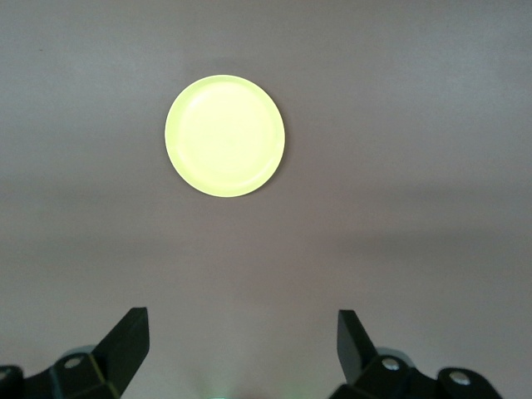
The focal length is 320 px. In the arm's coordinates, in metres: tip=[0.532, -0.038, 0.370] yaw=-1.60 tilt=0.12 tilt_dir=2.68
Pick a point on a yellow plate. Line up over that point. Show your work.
Yellow plate: pixel (224, 132)
Where the gripper would land: (270, 187)
Gap right in the picture: about -0.071 m
Gap up in the picture: about 0.087 m
Picture right, in the arm's axes = (cos(yaw), sin(yaw)) = (cos(-1.60), sin(-1.60)) = (-0.029, -1.000)
Picture up, in the arm's axes = (-sin(yaw), cos(yaw)) = (1.000, -0.029)
Move = gap right * picture right + gap up * picture up = -0.071 * (-0.029, -1.000) + 0.087 * (1.000, -0.029) = (0.089, 0.068) m
New position = tip + move = (0.532, -0.038) + (0.089, 0.068) = (0.621, 0.030) m
Length of the move = sqrt(0.089^2 + 0.068^2) = 0.112 m
Already lined up (within 0.02 m)? 0.112 >= 0.02, so no
